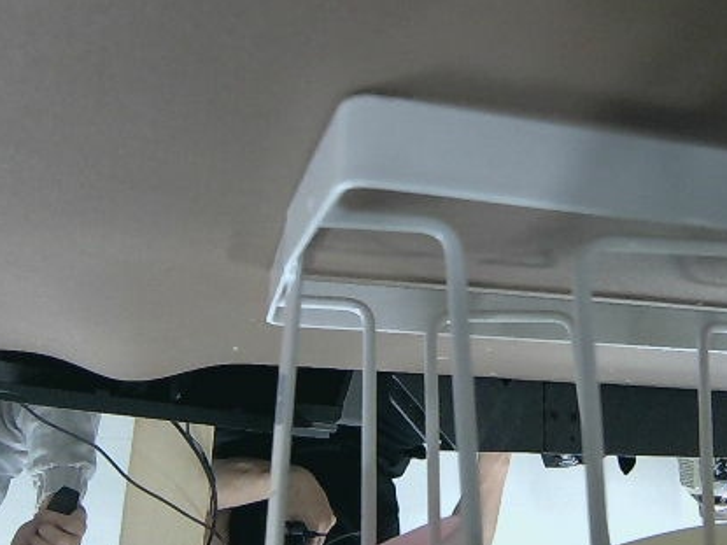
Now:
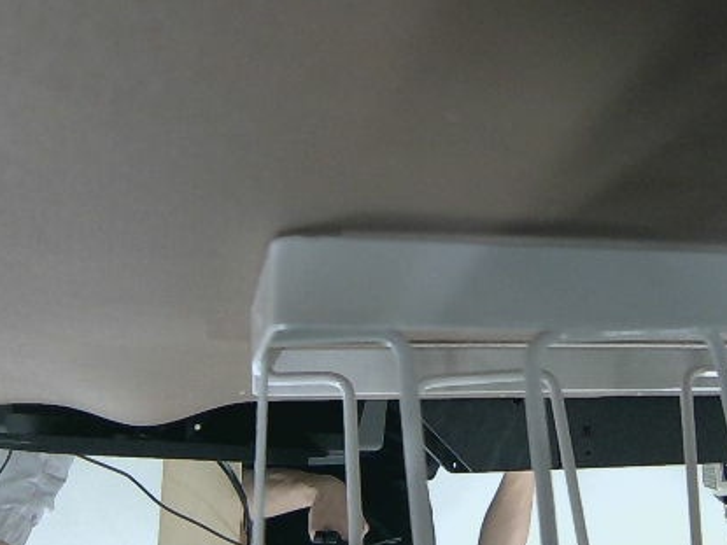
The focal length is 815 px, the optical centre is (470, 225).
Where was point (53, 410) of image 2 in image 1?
[37, 360]
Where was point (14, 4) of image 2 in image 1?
out of view
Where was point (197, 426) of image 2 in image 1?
[178, 395]
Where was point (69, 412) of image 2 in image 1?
[54, 363]
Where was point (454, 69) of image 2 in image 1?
out of view
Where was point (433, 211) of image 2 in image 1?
[518, 73]
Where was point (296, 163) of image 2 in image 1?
out of view
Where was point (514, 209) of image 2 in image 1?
[600, 77]
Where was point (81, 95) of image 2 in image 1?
out of view
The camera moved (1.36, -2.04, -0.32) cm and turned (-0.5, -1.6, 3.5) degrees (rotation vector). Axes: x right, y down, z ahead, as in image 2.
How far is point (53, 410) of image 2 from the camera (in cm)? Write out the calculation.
In image 1: (37, 360)
Lens distortion: small
With the camera's turn undone = (37, 360) rotated by (0.5, 1.6, -3.5) degrees = (75, 376)
Disparity in y = 376 - 410 = -34 px
Pixels from centre = 376 - 225 = 151 px
Depth = (focal length × move down - pixels from centre × move ahead) / disparity = (815 × (-2.04) - 151 × (-0.32)) / (-34) = (-1662.6 - (-48.32)) / (-34) = -1614.28 / (-34) = 47.5 cm
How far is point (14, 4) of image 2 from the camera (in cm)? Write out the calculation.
In image 1: out of view, so can't triangulate
Depth by eye ≈ 6.0 cm
